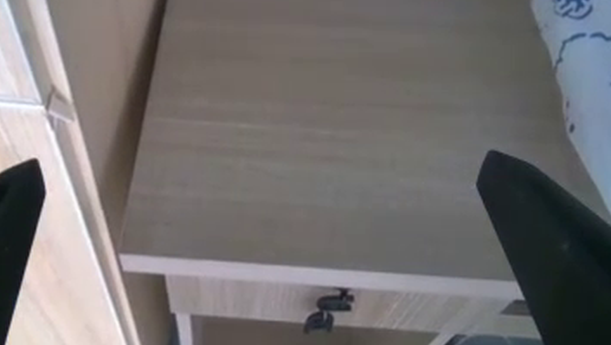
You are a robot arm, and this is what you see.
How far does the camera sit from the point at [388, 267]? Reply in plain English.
The camera is separated from the point at [388, 267] by 41.8 cm.
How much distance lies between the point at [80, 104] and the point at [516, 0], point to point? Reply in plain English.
The point at [80, 104] and the point at [516, 0] are 45.9 cm apart.
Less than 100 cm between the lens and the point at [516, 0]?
Yep.
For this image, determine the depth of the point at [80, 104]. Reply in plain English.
The point at [80, 104] appears at a camera distance of 36.2 cm.
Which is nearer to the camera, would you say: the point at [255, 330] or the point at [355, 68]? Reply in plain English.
When the point at [255, 330] and the point at [355, 68] are compared by distance to the camera, the closer is the point at [355, 68].
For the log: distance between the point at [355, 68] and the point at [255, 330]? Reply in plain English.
The direct distance between the point at [355, 68] and the point at [255, 330] works out to 57.5 cm.
